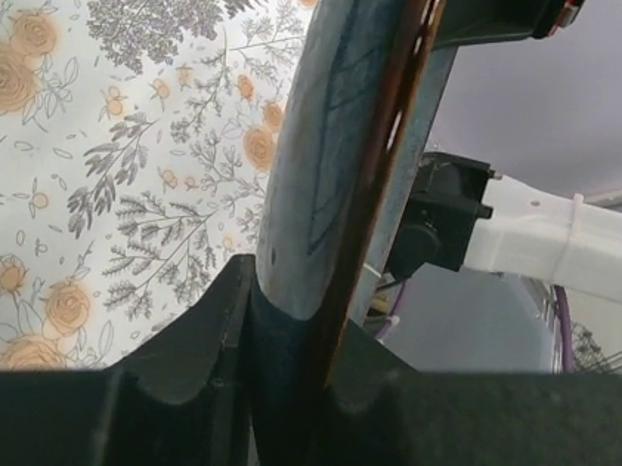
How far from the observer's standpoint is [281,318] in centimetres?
8.6

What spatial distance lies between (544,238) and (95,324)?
306 millimetres

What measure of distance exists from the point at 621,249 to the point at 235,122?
0.981 feet

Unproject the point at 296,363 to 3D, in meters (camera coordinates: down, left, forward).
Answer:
(0.019, 0.002, 0.085)

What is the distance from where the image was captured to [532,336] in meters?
0.888

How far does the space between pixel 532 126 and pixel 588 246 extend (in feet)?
1.132

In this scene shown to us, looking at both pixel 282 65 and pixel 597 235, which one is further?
pixel 282 65

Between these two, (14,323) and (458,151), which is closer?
(14,323)

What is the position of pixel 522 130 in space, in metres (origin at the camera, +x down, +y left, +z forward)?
(-0.127, -0.260, 0.724)

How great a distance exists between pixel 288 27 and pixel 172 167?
230mm

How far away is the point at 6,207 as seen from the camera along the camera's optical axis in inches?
12.33

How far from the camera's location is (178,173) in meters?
0.415

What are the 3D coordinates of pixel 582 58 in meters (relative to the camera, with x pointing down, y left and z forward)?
(-0.190, -0.295, 0.634)

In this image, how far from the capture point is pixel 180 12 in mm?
449

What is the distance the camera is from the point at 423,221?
435 millimetres

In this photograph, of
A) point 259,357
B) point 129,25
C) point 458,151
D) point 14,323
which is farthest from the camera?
point 458,151

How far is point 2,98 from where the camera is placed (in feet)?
1.057

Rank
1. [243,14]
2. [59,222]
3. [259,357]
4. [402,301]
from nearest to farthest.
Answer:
[259,357] → [59,222] → [243,14] → [402,301]

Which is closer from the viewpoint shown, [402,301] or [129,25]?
[129,25]

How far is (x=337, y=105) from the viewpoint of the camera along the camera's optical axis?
2.83 inches

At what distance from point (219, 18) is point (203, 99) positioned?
0.086 metres

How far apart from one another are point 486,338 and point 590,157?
0.257m

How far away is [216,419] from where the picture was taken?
0.072 metres
